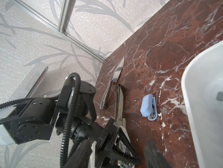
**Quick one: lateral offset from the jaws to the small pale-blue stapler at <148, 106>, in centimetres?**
7.9 centimetres right

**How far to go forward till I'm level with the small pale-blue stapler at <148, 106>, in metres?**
0.138 metres

